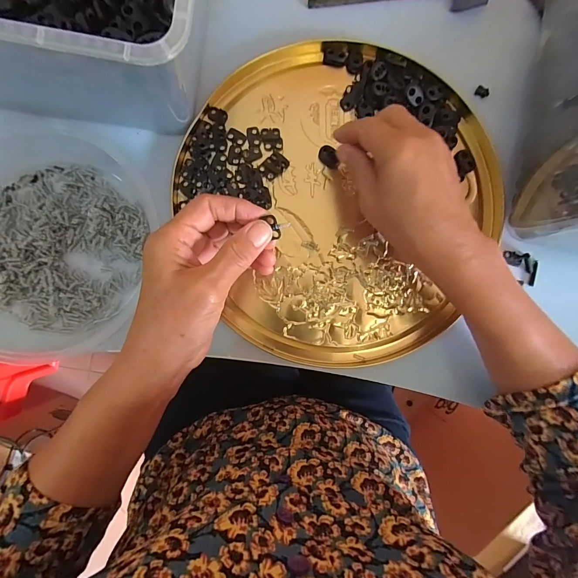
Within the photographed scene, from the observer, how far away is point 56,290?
303 mm

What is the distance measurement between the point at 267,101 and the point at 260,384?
478 mm

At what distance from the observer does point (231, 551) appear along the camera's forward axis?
196 millimetres

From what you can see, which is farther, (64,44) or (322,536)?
(322,536)

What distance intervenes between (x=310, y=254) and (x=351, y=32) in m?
0.227

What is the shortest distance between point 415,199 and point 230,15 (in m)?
0.269

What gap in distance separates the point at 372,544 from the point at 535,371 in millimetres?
159

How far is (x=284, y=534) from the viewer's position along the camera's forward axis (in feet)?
0.729

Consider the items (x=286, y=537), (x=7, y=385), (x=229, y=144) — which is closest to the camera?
(x=286, y=537)

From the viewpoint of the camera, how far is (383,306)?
1.081ft

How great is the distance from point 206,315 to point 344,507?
17.2cm

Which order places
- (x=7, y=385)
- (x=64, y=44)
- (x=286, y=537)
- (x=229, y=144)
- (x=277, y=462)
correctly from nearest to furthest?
(x=64, y=44) → (x=286, y=537) → (x=277, y=462) → (x=229, y=144) → (x=7, y=385)

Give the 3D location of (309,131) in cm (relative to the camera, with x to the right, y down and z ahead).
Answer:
(2.0, -15.1, 33.5)

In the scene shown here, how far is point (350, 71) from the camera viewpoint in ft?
1.123

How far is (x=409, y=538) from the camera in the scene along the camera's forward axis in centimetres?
22.8

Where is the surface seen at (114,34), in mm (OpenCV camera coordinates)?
(-105, -153, 210)

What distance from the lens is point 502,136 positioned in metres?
0.340

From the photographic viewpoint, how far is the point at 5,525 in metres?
0.230

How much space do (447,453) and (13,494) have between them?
0.913 meters

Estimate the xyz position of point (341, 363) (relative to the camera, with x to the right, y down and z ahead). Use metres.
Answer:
(0.049, 0.070, 0.328)

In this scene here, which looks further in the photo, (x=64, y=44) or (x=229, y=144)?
(x=229, y=144)

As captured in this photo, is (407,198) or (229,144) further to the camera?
(229,144)

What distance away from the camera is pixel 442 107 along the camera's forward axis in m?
0.330
